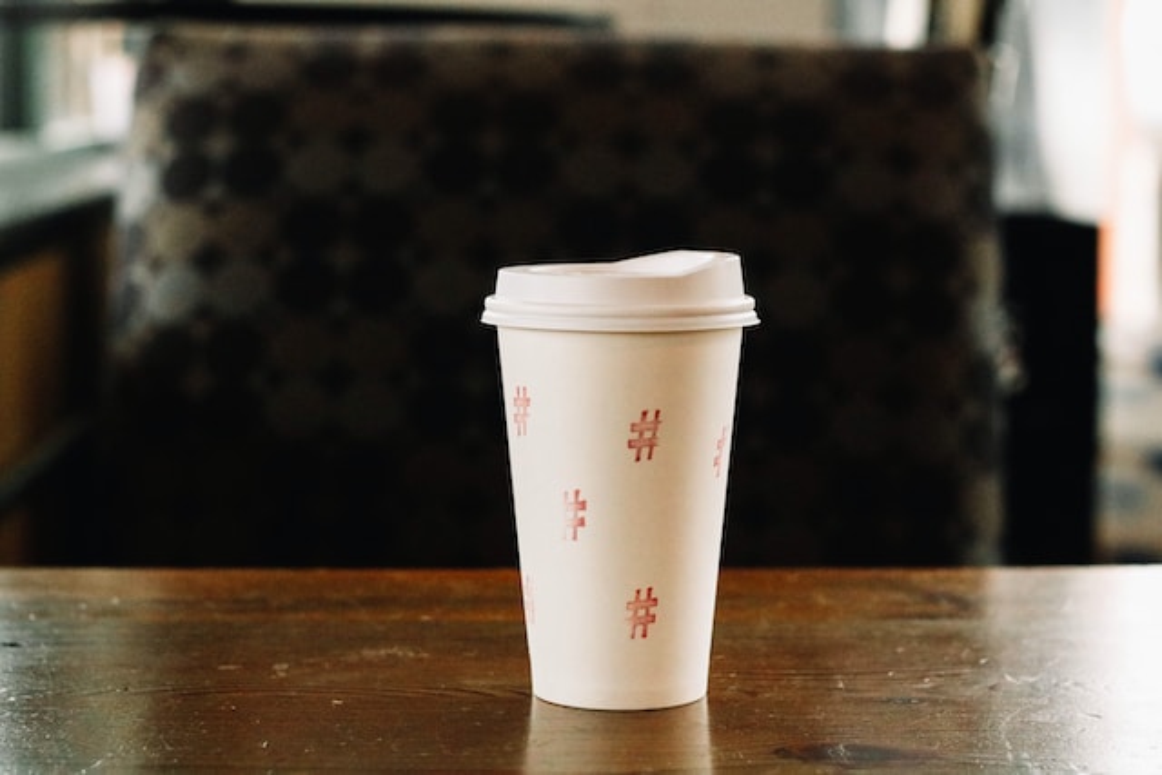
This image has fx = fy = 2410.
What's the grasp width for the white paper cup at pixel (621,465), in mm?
~72 millimetres
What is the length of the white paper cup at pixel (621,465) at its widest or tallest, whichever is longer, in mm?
~151 millimetres
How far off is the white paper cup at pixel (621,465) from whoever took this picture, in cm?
~80.6 centimetres
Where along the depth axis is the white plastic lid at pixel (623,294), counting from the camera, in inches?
~31.3 inches
